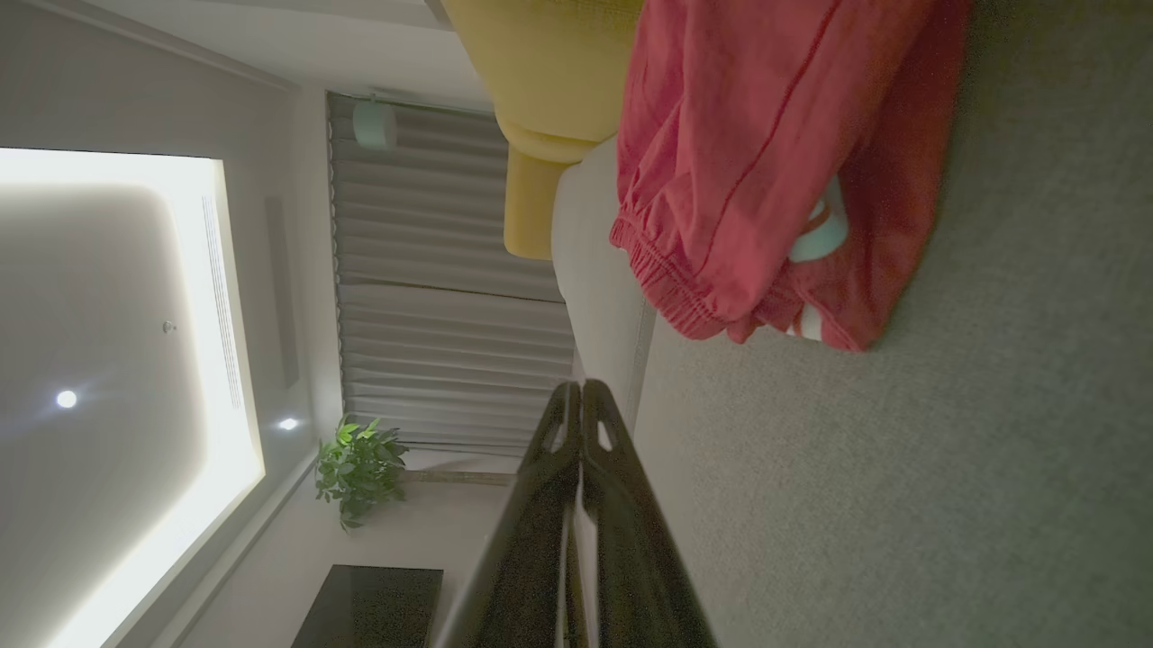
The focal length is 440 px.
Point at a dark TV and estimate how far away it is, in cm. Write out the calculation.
Position in the image: (374, 606)
Edge pixels: (311, 606), (435, 606)
Size in pixels = 435 - 311 = 124 px
Real size: about 73.2 cm
Depth = focal length * real size / size in pixels = 440 * 73.2 / 124 = 259.7 cm
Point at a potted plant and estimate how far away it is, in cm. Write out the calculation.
Position in the image: (358, 457)
Edge pixels: (356, 527), (363, 427)
Size in pixels = sqrt((363 - 356)^2 + (527 - 427)^2) = 100 px
Real size: about 77.9 cm
Depth = focal length * real size / size in pixels = 440 * 77.9 / 100 = 342.8 cm
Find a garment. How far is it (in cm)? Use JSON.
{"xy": [790, 93], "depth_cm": 12.7}
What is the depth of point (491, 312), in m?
3.974
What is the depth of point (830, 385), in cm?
17.7
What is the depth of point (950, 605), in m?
0.126
